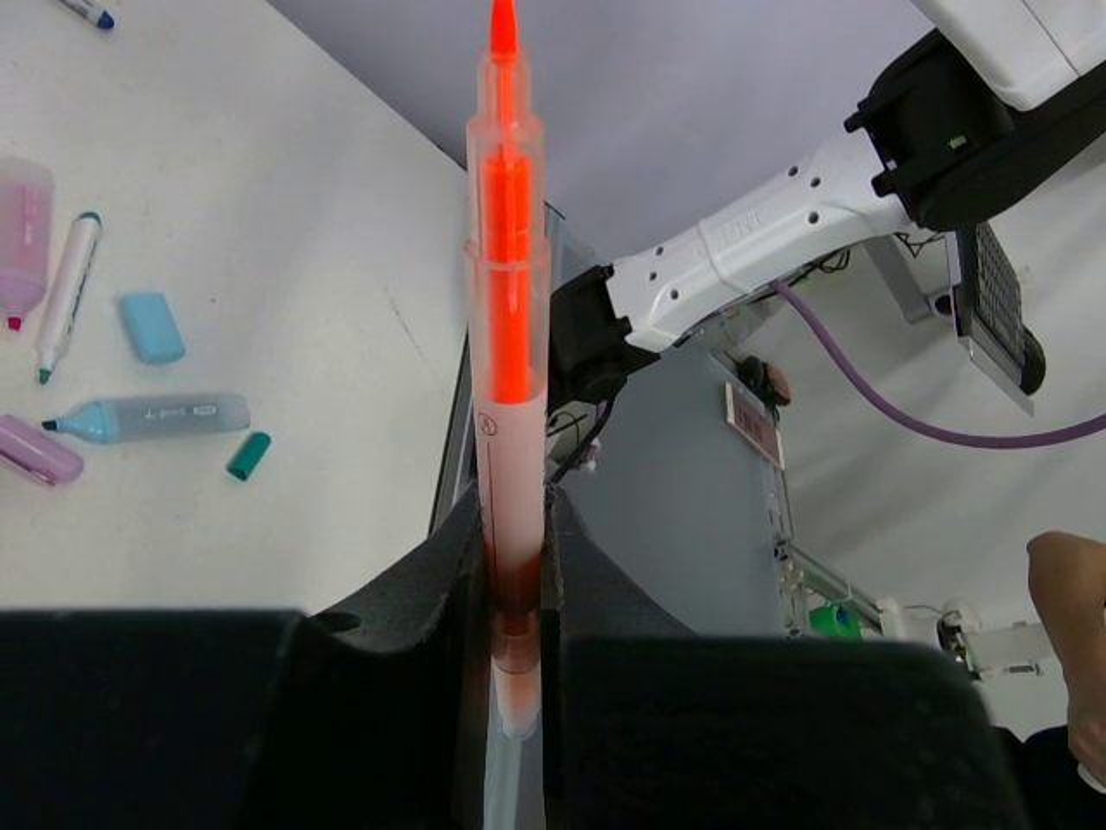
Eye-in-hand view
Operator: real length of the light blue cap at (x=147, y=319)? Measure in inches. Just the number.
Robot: 1.7
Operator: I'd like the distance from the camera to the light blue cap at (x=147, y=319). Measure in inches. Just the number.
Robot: 15.2
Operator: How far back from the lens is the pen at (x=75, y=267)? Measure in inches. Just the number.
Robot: 14.6
